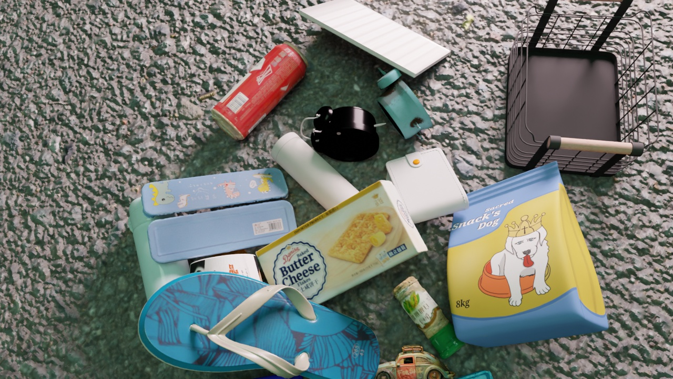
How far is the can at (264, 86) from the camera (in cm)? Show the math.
Edges: (221, 129), (299, 51)
True size ≈ 17.5 cm
Size in the image = sqrt((299 - 221)^2 + (129 - 51)^2) = 110 px
Focal length ≈ 480 px
Depth = focal length * true size / size in the image = 480 * 17.5 / 110 = 76.4 cm
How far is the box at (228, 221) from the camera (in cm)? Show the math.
Edges: (148, 231), (292, 207)
True size ≈ 21.1 cm
Size in the image = sqrt((292 - 148)^2 + (231 - 207)^2) = 146 px
Depth = focal length * true size / size in the image = 480 * 21.1 / 146 = 69.4 cm
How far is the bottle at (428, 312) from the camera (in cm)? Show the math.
Edges: (402, 282), (455, 352)
True size ≈ 11.8 cm
Size in the image = sqrt((455 - 402)^2 + (352 - 282)^2) = 88 px
Depth = focal length * true size / size in the image = 480 * 11.8 / 88 = 64.4 cm
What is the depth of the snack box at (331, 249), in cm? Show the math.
Edges: (268, 282), (407, 210)
True size ≈ 20.9 cm
Size in the image = sqrt((407 - 268)^2 + (282 - 210)^2) = 157 px
Depth = focal length * true size / size in the image = 480 * 20.9 / 157 = 63.9 cm
